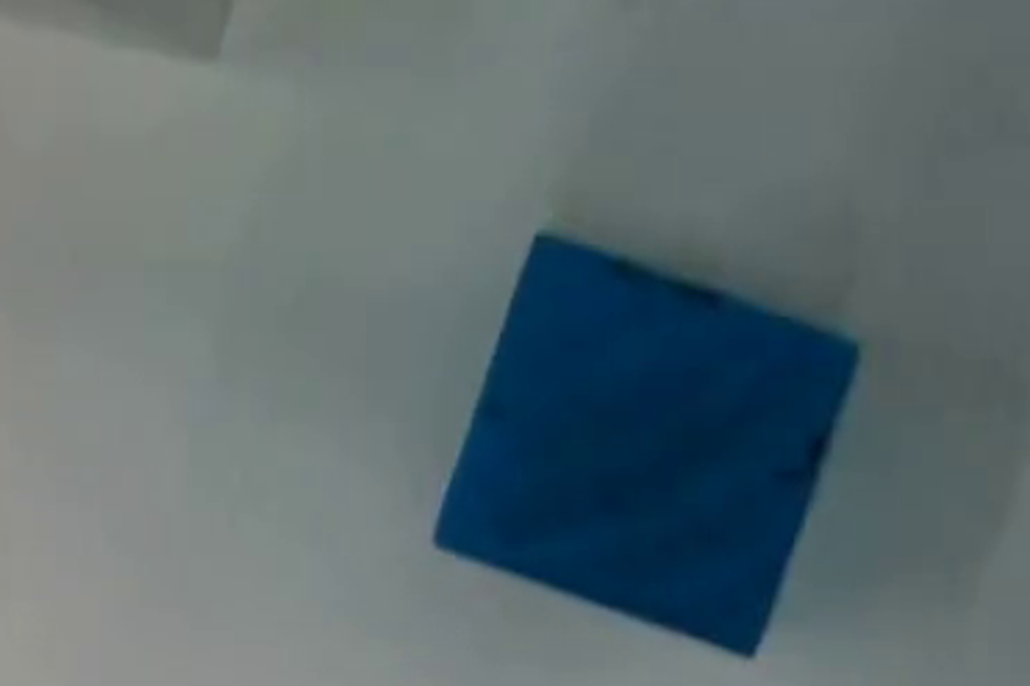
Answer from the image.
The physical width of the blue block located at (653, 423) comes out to 4.8 centimeters.
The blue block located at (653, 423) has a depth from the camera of 23.7 centimeters.
